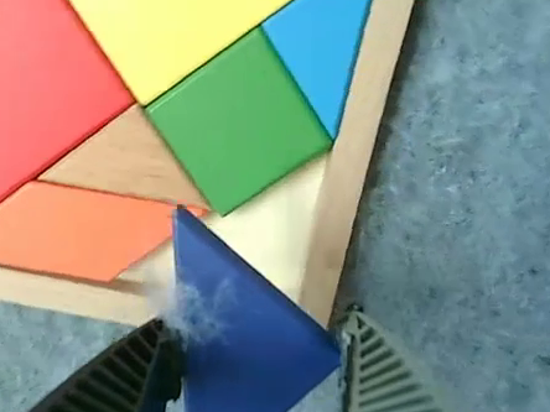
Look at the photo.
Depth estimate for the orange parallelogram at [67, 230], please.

about 14.6 cm

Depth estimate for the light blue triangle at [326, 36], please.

about 13.1 cm

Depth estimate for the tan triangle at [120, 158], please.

about 14.0 cm

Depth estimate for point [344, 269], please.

about 16.0 cm

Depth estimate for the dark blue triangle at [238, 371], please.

about 11.7 cm

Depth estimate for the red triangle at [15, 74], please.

about 13.3 cm

